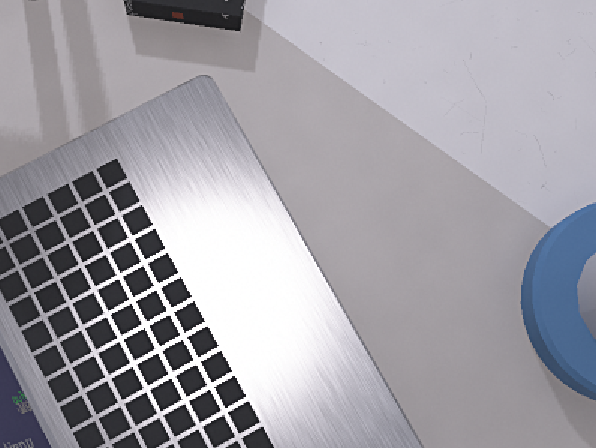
What distance is the laptop at pixel [72, 381] from the camera at? No need to be exact.

0.69m

How far are the laptop at pixel [72, 381] and point [225, 152] from each other? No need to be exact.

0.19m

Depth to point [105, 59], please. No need to be exact.

0.75m

what is distance between point [20, 270] and point [412, 80]
No need to be exact.

0.31m

I'd like the distance from the camera to point [258, 414]. No need to be exact.

0.69m

Where along the depth axis is point [3, 259], counting from the camera? No need to be exact.

0.70m

Give me the depth of point [412, 80]. No need to be exact.

0.76m

From this vantage point, how far off is point [20, 270]? No need to be exact.

0.70m

